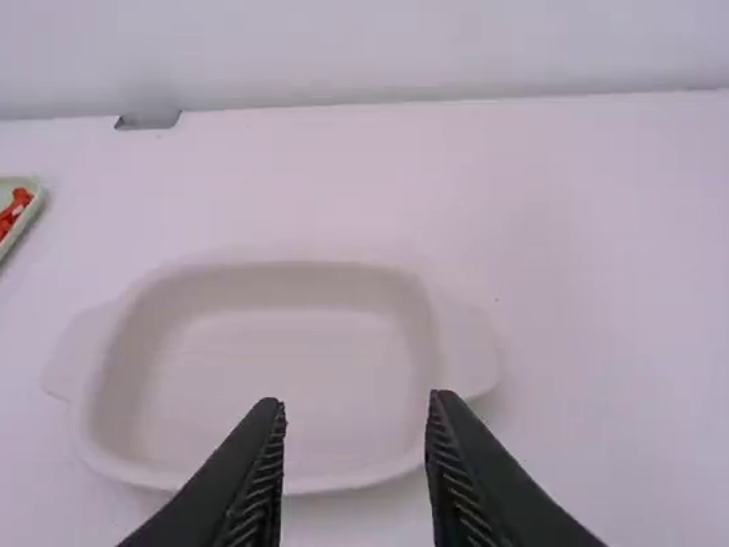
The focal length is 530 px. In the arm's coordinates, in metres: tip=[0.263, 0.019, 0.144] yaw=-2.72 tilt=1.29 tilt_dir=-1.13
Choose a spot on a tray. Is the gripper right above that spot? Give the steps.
Tray: at (2, 249)
Where the gripper would land: below the picture
Gap right in the picture: about -0.277 m
Gap up in the picture: about 0.233 m
Picture right, in the arm's axes = (cos(yaw), sin(yaw)) = (cos(-2.72), sin(-2.72)) = (-0.912, -0.409)
Picture up, in the arm's axes = (-sin(yaw), cos(yaw)) = (0.409, -0.912)
Move = gap right * picture right + gap up * picture up = -0.277 * (-0.912, -0.409) + 0.233 * (0.409, -0.912) = (0.348, -0.099) m
Target = tip + move = (0.263, 0.019) + (0.348, -0.099) = (0.611, -0.080) m
Length of the move = sqrt(0.348^2 + (-0.099)^2) = 0.362 m
Lined up (within 0.02 m)? 0.362 >= 0.02, so no
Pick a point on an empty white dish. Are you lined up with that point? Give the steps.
Empty white dish: at (260, 359)
Where the gripper would land: below the picture
Gap right in the picture: about -0.070 m
Gap up in the picture: about 0.139 m
Picture right, in the arm's axes = (cos(yaw), sin(yaw)) = (cos(-2.72), sin(-2.72)) = (-0.912, -0.409)
Picture up, in the arm's axes = (-sin(yaw), cos(yaw)) = (0.409, -0.912)
Move = gap right * picture right + gap up * picture up = -0.070 * (-0.912, -0.409) + 0.139 * (0.409, -0.912) = (0.121, -0.098) m
Target = tip + move = (0.263, 0.019) + (0.121, -0.098) = (0.384, -0.079) m
Length of the move = sqrt(0.121^2 + (-0.098)^2) = 0.156 m
Lined up (within 0.02 m)? 0.156 >= 0.02, so no
